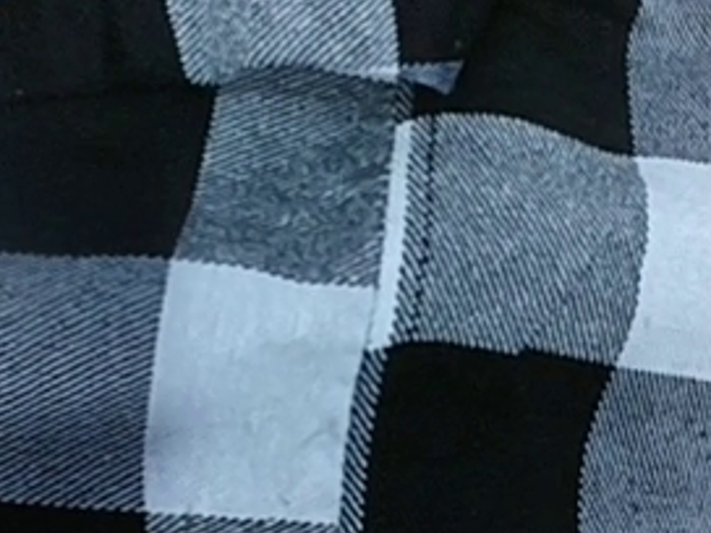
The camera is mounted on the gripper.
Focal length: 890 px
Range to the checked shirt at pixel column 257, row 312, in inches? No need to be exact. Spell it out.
Five inches

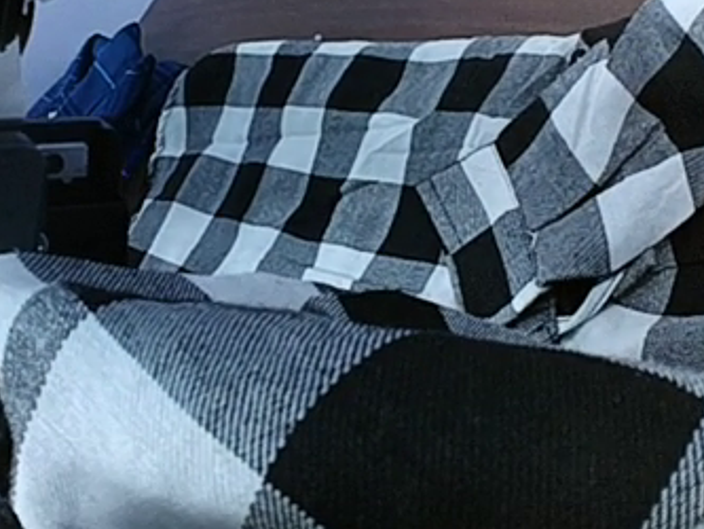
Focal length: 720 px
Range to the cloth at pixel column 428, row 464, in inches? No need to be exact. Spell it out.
Three inches

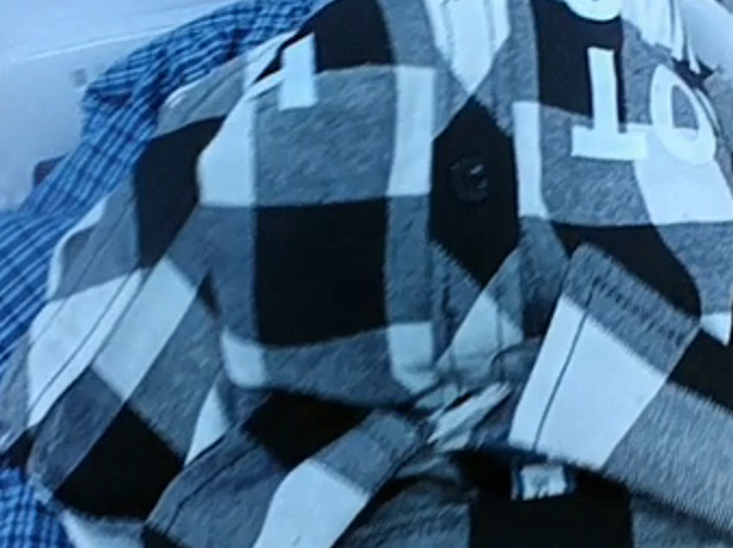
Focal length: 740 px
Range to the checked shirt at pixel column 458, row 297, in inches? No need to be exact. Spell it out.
Eight inches

